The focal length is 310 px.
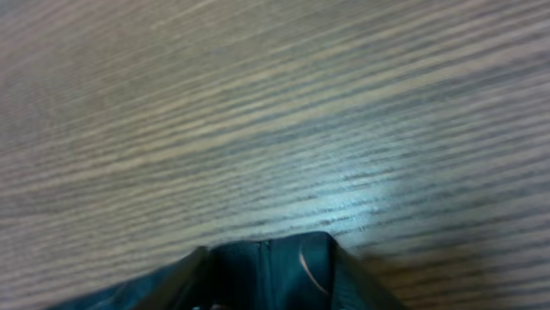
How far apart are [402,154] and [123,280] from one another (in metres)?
0.12

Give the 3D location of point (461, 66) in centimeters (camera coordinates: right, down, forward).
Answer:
(6.6, -3.1, 10.8)

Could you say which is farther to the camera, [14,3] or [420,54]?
[14,3]

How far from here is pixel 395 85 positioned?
0.371 feet

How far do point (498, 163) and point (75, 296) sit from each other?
166mm

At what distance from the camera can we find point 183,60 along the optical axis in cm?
14.9

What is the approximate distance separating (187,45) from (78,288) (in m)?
0.12

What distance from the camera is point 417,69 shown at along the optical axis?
0.369 feet

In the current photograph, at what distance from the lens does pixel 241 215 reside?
11.5cm

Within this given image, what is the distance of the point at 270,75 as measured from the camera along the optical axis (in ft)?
0.43

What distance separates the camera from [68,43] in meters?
0.18

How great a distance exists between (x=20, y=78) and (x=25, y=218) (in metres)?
0.10

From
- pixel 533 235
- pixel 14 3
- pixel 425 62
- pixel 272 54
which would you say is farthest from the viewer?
pixel 14 3

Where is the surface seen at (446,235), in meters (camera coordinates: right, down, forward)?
(0.052, 0.024, 0.093)

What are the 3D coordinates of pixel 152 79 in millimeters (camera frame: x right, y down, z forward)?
(-62, -38, 151)

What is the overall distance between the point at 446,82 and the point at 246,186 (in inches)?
3.22

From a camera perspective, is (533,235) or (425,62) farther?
(425,62)

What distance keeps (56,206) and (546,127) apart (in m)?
0.20

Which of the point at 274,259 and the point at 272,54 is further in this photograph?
the point at 272,54

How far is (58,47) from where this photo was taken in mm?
185

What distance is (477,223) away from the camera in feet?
0.30

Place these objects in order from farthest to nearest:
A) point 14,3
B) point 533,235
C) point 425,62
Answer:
point 14,3 → point 425,62 → point 533,235

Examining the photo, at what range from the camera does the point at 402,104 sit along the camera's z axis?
0.361ft
